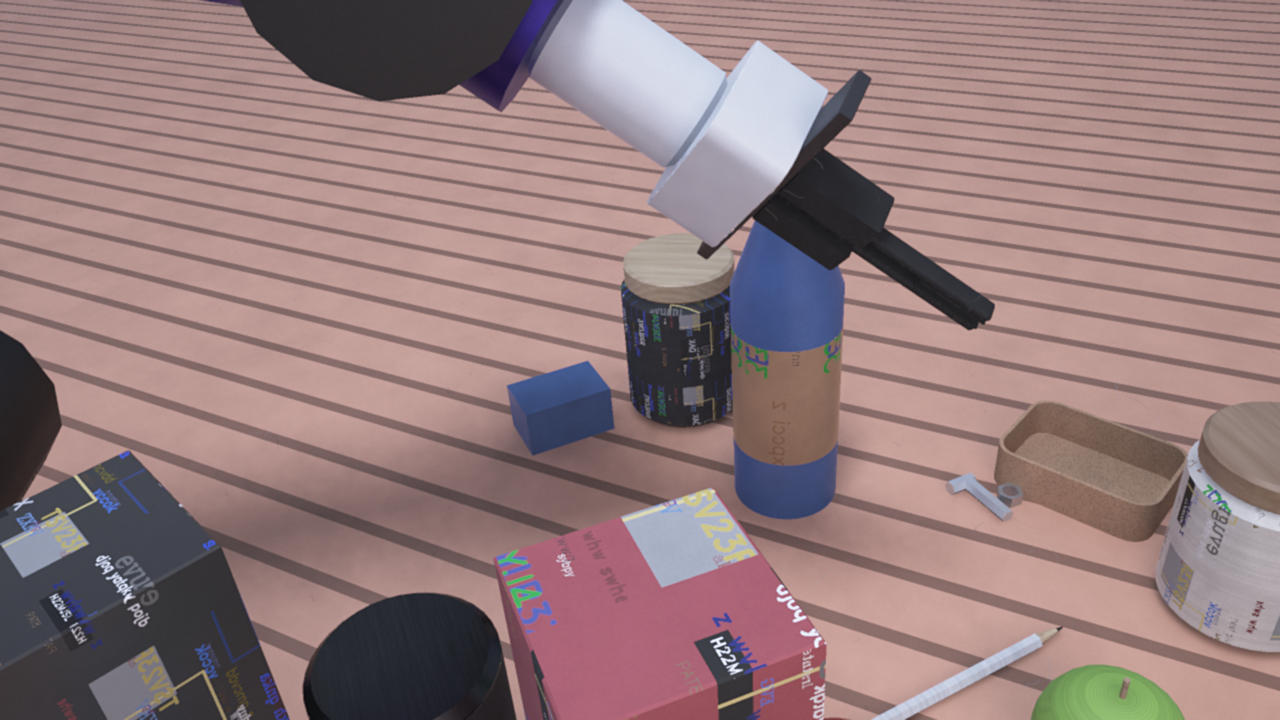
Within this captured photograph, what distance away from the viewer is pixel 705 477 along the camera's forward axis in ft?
2.064

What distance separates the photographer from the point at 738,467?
1.960 ft

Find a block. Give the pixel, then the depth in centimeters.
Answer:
(561,407), 65.0 centimeters

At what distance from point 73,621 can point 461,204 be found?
0.744m

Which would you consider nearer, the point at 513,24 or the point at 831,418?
the point at 513,24

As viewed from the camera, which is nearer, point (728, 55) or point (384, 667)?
point (384, 667)

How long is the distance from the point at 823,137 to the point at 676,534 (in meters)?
0.159

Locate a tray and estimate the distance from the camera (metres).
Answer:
(1094, 463), 0.611 metres

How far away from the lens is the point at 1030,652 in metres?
0.503

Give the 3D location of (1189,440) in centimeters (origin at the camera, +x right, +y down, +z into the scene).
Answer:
(33.4, 4.9, 62.7)

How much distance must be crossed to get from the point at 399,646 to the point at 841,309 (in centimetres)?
27.8

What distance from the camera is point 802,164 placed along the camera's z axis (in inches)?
15.23

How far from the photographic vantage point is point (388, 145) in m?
1.138

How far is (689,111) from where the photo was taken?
15.25 inches

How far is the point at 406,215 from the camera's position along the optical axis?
0.980 m

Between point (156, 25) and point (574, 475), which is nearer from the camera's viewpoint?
point (574, 475)

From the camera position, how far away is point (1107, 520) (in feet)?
1.844

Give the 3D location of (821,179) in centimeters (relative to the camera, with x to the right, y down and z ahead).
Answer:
(7.0, -7.0, 40.0)

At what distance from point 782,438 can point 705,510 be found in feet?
0.859
